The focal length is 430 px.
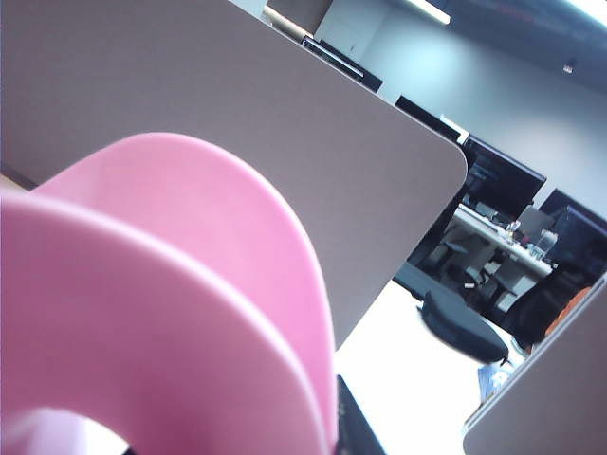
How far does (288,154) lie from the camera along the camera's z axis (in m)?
0.51

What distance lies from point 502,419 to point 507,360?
1.621 feet

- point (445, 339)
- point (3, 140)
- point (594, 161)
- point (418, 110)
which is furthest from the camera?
point (594, 161)

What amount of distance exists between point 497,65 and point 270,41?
5.48 meters

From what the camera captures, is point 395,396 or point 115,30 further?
point 395,396

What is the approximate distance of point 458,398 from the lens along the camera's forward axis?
2.501 feet

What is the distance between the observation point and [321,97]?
0.49 m

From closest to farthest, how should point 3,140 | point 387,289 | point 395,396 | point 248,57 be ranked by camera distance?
point 248,57 < point 3,140 < point 395,396 < point 387,289

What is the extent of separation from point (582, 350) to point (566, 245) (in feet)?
10.46

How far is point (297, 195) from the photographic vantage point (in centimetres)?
52.3

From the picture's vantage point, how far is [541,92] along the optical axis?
4955 millimetres

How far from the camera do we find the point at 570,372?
20.56 inches

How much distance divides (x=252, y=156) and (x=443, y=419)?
1.633 ft

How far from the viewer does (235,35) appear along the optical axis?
486mm

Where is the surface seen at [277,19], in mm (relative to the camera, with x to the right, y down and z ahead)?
(-419, -2742, 5743)

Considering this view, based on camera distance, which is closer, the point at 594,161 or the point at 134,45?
the point at 134,45

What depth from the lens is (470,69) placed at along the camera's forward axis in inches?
208.53

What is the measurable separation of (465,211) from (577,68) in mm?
2573

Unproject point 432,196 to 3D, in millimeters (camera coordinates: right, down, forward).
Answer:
(142, -34, 495)

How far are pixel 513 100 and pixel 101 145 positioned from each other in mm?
5445

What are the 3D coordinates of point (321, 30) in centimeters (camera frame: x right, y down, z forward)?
(18.1, -273.6, 606.0)

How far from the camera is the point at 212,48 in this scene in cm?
49.4
